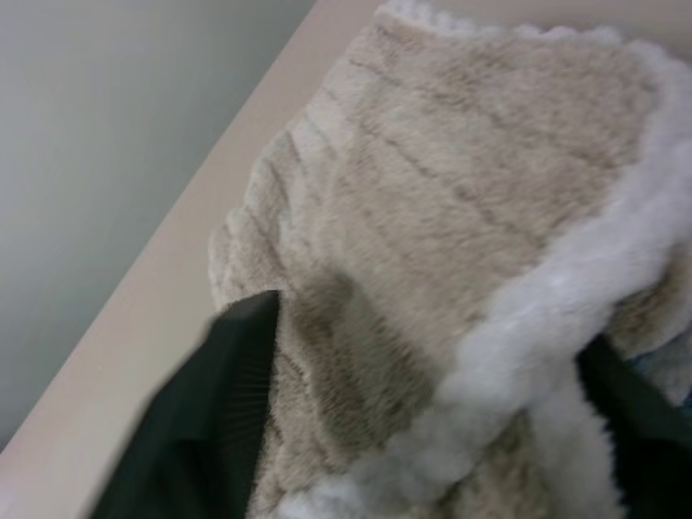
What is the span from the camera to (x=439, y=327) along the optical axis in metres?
0.077

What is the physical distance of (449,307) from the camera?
0.077m

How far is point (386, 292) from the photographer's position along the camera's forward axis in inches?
3.59

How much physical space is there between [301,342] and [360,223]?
0.105 ft

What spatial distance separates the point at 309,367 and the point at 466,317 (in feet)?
0.136

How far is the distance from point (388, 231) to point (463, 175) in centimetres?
2.0

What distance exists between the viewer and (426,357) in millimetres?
78

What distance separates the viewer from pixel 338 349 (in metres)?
0.097

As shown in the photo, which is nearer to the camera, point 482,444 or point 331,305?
point 482,444

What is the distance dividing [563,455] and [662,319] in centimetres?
2.9

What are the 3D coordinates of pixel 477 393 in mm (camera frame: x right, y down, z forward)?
(21, 20, 65)

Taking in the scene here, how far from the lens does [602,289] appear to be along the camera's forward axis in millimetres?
66

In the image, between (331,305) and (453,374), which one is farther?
(331,305)

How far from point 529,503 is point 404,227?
54mm

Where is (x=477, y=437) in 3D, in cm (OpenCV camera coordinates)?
(2.1, 2.7, 6.5)

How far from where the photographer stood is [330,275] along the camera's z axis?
0.350ft

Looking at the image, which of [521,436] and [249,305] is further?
[249,305]

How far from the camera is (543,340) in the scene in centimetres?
6.4

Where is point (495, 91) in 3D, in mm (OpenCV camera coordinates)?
(32, -35, 88)

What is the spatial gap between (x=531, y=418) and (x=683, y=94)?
0.213ft

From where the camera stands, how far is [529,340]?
64mm
